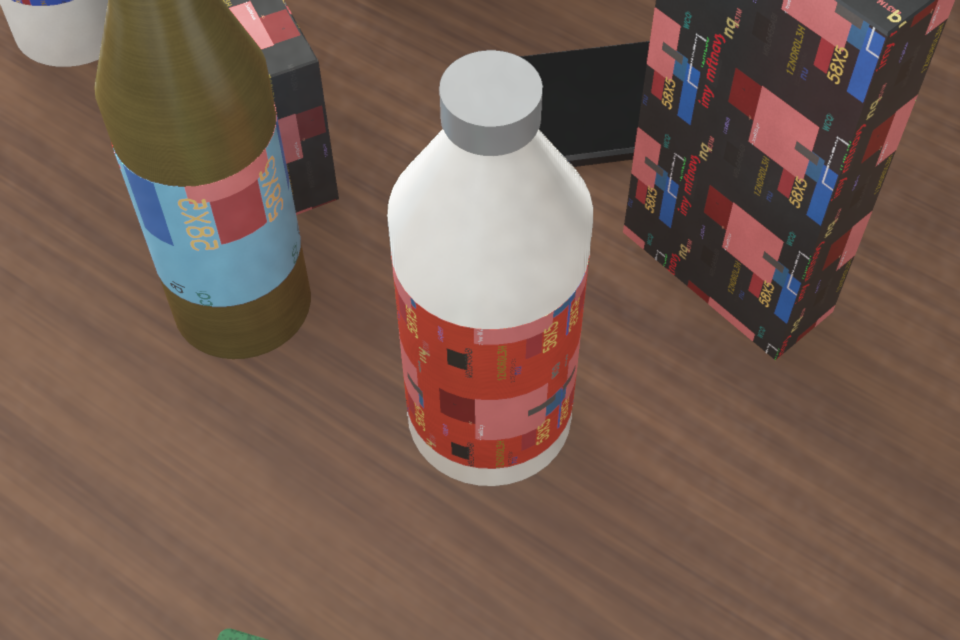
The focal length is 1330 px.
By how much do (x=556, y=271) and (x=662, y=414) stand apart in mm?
146

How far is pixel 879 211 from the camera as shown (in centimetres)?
60.5

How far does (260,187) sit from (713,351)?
0.673 ft

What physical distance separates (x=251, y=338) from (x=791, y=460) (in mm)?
226

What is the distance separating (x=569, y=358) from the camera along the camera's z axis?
0.479 meters

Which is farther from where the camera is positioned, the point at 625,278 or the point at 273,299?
the point at 625,278

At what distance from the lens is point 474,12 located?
2.218 ft

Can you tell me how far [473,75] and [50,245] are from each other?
283mm

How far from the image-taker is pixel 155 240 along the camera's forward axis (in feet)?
1.653

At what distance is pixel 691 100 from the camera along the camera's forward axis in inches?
19.68

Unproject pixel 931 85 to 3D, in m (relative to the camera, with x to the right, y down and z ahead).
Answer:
(0.220, -0.114, 0.647)

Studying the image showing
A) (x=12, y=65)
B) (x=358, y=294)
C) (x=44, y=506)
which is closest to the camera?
(x=44, y=506)

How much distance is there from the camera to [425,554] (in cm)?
51.3

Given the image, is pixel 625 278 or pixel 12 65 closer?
pixel 625 278

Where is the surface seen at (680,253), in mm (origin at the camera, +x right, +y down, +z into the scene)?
(86, -29, 570)

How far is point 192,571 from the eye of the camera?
510 mm

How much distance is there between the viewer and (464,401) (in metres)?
0.475
